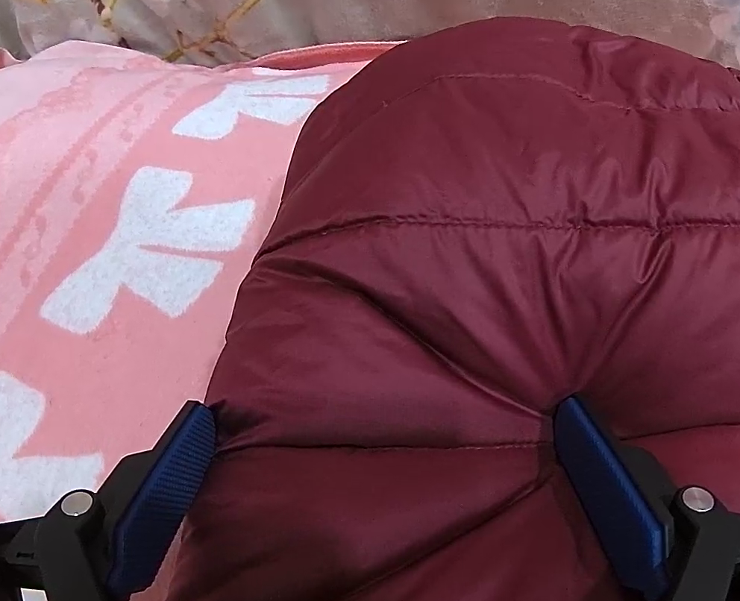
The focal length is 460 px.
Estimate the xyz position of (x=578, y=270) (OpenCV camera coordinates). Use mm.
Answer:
(48, -7, 99)

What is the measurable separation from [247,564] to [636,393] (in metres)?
0.099

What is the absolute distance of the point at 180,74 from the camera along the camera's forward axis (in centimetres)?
33.8

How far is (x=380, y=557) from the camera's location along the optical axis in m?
0.083

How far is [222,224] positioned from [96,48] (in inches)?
12.33

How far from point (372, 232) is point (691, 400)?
91 millimetres

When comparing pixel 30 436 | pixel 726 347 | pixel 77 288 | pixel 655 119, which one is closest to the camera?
pixel 726 347

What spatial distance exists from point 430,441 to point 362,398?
0.019 metres

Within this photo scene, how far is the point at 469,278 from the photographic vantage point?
0.104 meters

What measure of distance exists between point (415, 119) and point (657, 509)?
0.113 meters

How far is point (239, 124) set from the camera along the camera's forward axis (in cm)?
28.1

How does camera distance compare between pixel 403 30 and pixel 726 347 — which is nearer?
pixel 726 347

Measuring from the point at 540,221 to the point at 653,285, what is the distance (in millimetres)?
32

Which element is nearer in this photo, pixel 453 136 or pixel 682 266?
pixel 682 266

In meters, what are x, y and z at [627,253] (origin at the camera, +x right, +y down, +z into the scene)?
(0.061, -0.011, 0.097)

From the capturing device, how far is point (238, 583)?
0.081 m

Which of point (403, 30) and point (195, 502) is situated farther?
point (403, 30)

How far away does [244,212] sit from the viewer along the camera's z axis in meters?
0.229

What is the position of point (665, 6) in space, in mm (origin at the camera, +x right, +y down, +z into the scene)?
(240, -238, 260)

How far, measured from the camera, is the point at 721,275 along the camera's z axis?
0.088 m

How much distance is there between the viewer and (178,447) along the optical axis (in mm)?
92

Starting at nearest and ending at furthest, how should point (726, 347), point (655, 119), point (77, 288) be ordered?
point (726, 347), point (655, 119), point (77, 288)

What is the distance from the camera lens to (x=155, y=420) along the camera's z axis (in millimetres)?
154
